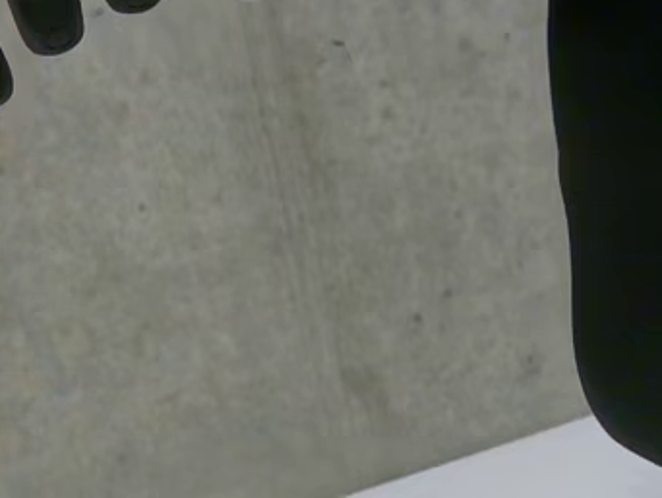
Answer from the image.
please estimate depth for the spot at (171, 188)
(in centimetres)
68.1 cm.
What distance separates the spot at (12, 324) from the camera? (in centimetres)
64.4 cm.
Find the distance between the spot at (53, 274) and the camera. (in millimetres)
652 mm.
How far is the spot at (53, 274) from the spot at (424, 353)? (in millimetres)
364 mm.
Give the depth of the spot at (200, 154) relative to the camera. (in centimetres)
68.8 cm.
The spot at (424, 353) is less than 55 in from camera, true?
Yep.
